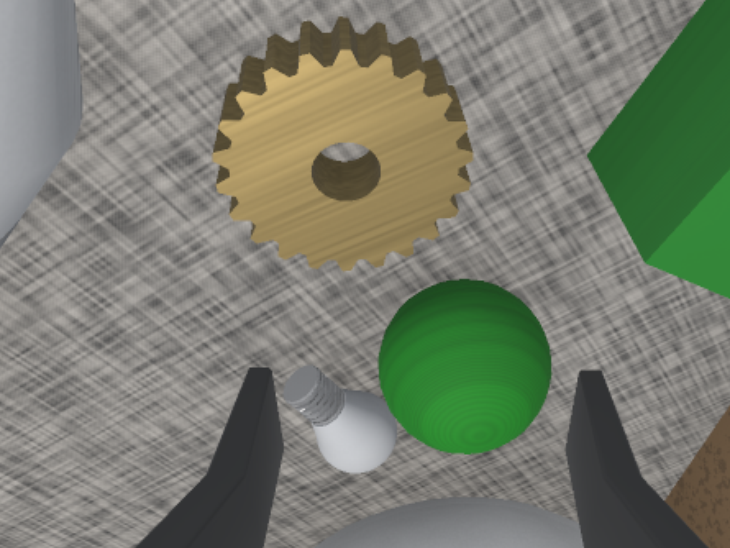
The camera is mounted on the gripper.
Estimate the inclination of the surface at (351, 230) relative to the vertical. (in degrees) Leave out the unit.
90
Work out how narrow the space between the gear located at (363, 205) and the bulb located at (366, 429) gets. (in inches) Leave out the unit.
1.5
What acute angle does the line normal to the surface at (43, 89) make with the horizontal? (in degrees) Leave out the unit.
17
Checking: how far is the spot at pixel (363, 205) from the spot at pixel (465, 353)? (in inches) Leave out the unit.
1.5
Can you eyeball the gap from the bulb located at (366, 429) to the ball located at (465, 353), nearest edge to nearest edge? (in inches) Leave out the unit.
0.5
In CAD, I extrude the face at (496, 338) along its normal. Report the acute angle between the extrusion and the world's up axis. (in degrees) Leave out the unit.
63
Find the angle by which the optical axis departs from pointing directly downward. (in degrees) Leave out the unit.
40
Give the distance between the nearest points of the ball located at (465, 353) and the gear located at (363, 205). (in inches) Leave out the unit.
0.5
